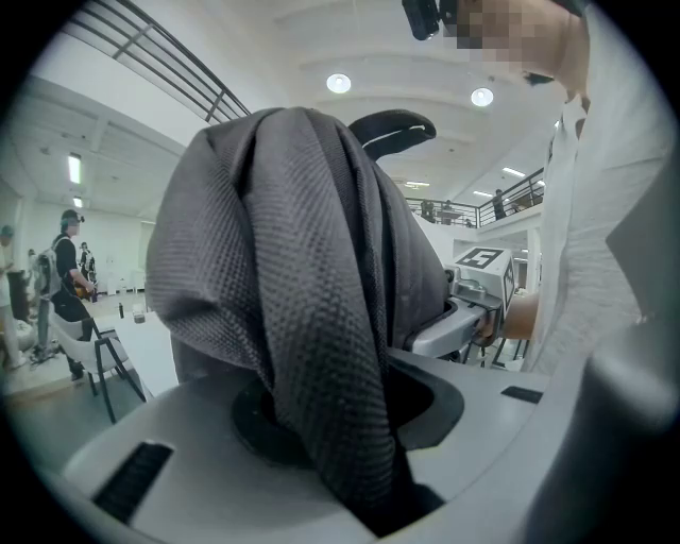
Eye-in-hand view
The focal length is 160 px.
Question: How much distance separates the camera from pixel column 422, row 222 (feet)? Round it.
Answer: 12 feet

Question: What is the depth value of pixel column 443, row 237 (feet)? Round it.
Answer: 11 feet

